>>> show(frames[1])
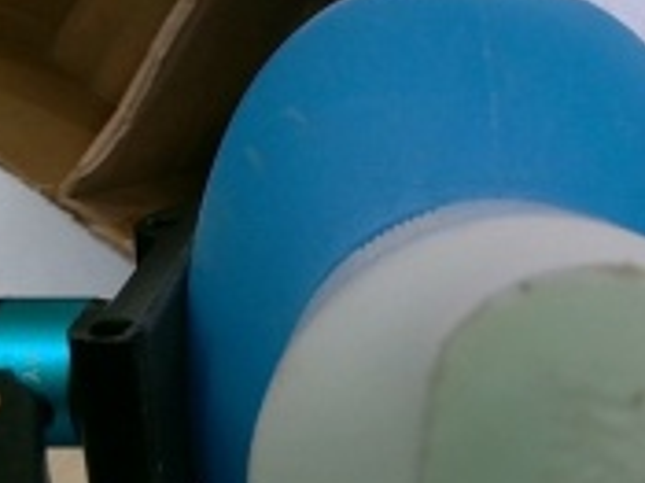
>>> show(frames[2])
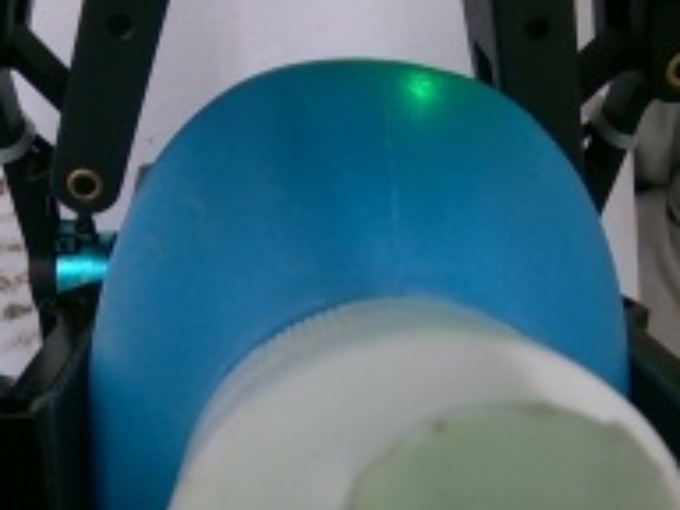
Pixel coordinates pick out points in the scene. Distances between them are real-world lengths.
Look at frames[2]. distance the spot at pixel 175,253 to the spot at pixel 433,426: 38 mm
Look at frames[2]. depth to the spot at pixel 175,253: 79 mm
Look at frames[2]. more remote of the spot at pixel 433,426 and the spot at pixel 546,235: the spot at pixel 546,235
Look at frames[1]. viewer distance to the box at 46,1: 358 mm
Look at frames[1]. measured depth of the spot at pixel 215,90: 269 mm
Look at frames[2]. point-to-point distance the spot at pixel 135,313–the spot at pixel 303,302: 19 mm
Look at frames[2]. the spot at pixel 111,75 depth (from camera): 103 mm
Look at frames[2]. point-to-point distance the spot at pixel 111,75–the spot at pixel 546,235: 60 mm
